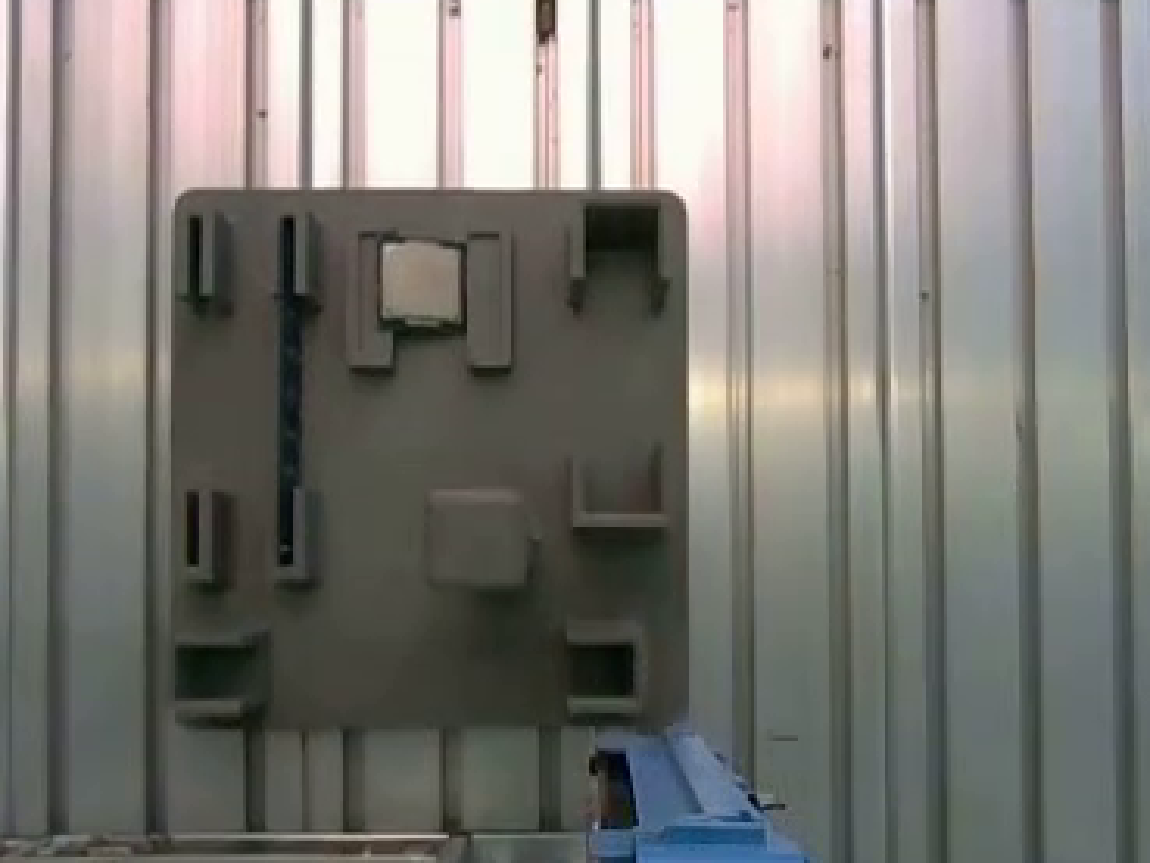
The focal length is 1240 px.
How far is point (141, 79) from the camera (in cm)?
50.7
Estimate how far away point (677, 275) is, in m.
0.504
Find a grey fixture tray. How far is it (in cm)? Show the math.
Location: (431, 381)
Opposite edges: (428, 194), (428, 724)
Size in pixels = 724 - 194 = 530 px
Actual size ≈ 21.4 cm
Distance = focal length * actual size / size in pixels = 1240 * 21.4 / 530 = 50.1 cm
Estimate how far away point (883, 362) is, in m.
0.516
